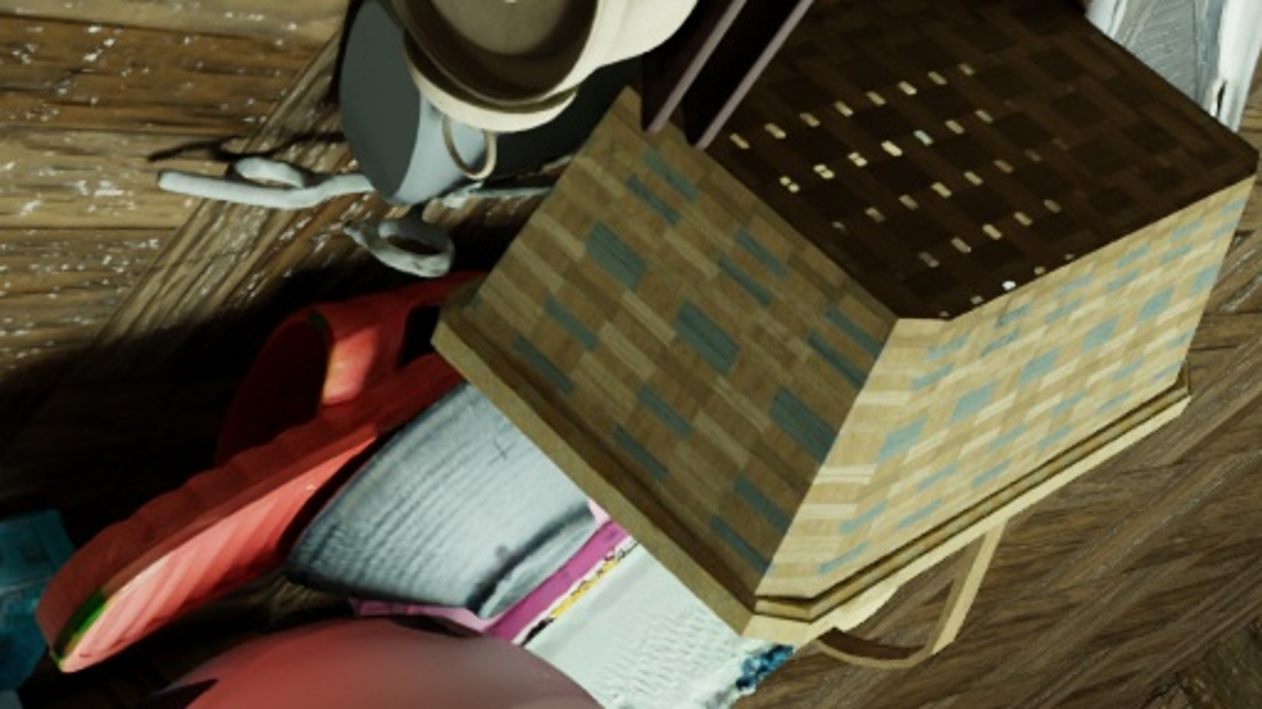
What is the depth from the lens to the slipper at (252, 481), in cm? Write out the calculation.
Edges: (57, 669), (463, 271)
Real span parallel to the image plane ~ 19.3 cm
Span in the image = sqrt((463 - 57)**2 + (669 - 271)**2) = 569 px
Focal length ~ 2270 px
Distance = focal length * real span / span in the image = 2270 * 19.3 / 569 = 77.0 cm
